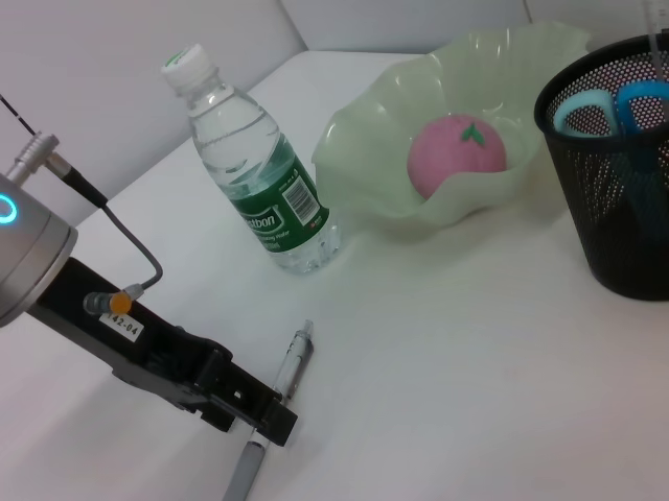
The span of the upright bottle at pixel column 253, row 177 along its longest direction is 18 cm.
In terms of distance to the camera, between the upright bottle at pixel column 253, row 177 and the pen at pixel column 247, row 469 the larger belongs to the upright bottle.
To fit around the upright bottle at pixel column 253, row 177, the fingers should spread 6 cm.
